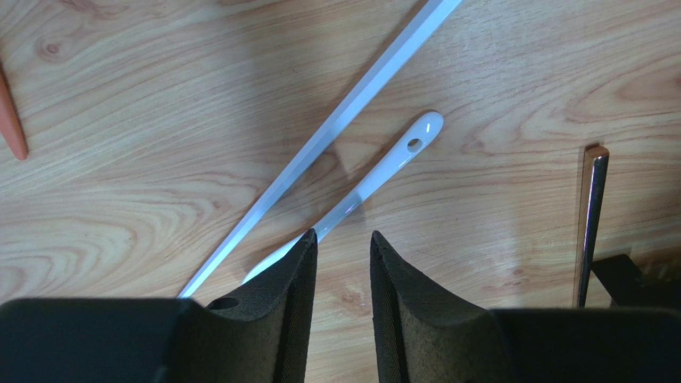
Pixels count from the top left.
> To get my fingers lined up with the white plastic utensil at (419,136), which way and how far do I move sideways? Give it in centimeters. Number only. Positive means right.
+2.8
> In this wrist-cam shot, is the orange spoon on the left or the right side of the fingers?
left
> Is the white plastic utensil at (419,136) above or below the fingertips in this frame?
above
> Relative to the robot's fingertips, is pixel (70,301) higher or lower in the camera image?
lower
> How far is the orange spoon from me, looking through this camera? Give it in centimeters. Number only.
11.9
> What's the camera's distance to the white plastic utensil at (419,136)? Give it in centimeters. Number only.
12.8
